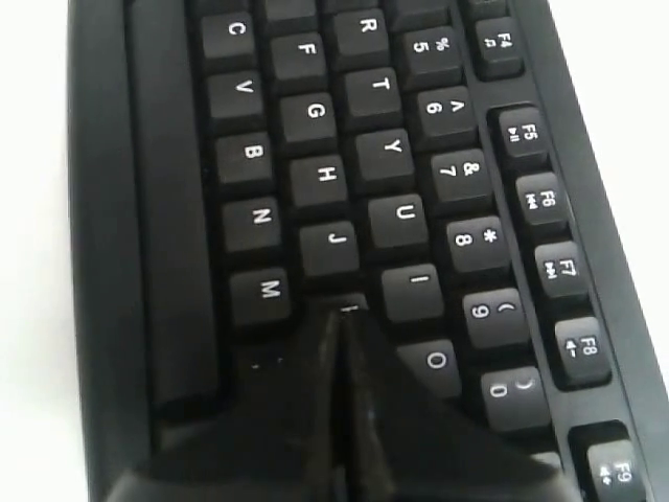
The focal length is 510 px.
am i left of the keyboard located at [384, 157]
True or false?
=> True
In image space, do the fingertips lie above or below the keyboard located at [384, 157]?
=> Below
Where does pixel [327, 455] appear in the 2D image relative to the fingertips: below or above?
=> Below
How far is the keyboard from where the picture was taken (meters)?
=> 0.140 m
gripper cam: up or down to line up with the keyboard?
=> Up
